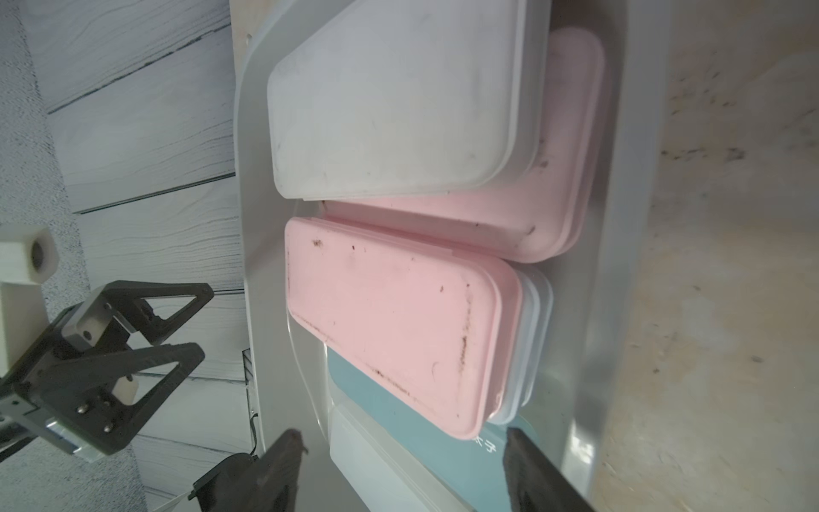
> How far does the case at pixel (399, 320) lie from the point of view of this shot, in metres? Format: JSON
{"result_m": 0.168}
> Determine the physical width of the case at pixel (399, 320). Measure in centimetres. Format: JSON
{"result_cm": 9.1}
